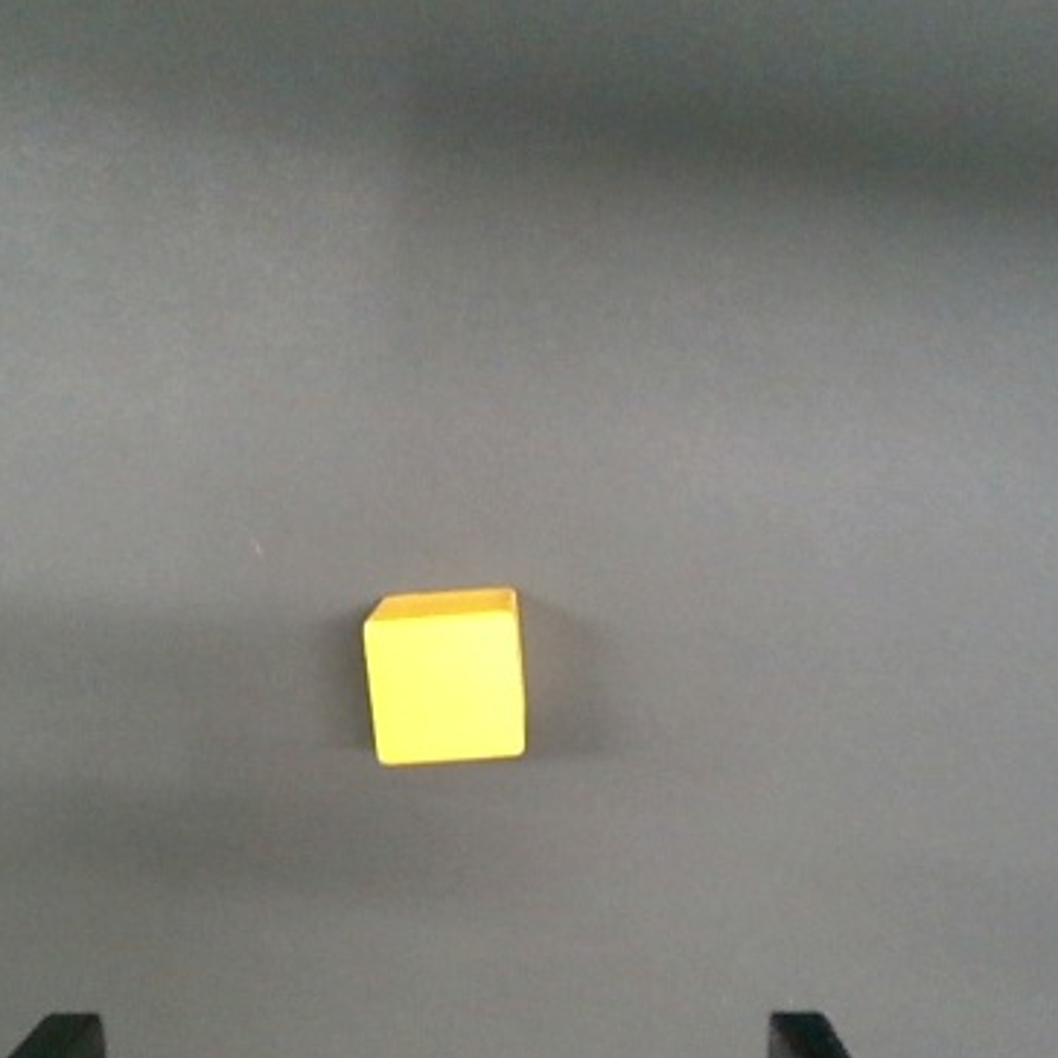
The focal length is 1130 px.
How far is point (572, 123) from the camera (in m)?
0.383
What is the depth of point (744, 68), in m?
0.377
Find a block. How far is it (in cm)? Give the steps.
Pixel: (444, 665)
Edge pixels: (370, 681), (521, 671)
Size in the image = √((521 - 370)² + (681 - 671)²) = 151 px
Actual size ≈ 5.0 cm
Depth = focal length × actual size / size in the image = 1130 × 5.0 / 151 = 37.4 cm
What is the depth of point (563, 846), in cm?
43.7
